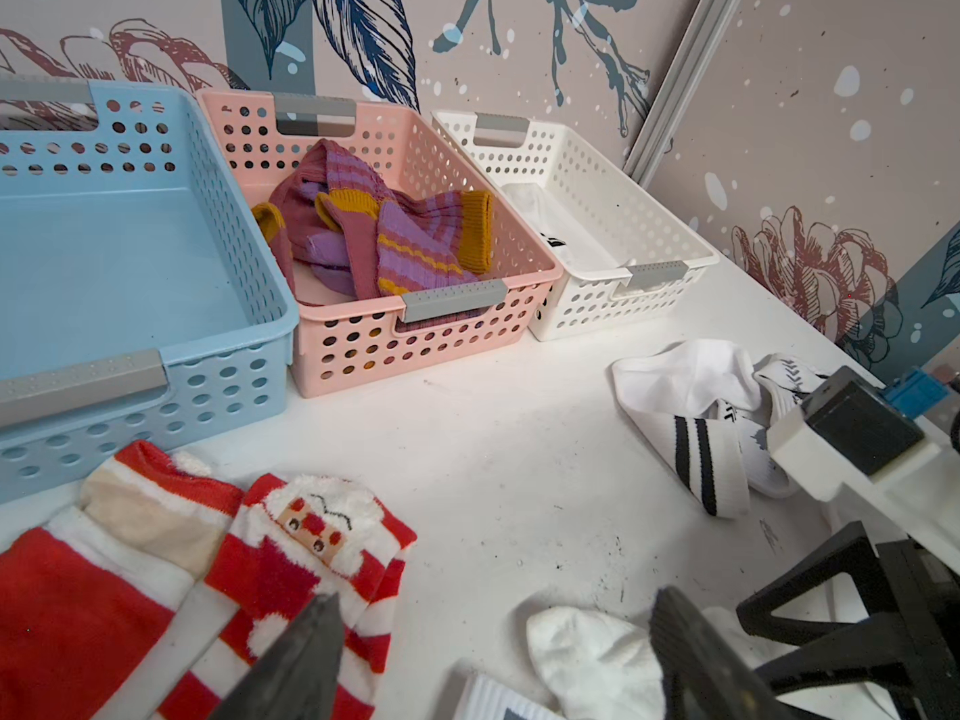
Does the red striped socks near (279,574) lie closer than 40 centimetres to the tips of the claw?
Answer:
Yes.
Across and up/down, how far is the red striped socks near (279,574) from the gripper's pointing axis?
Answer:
10.0 centimetres left, 9.7 centimetres down.
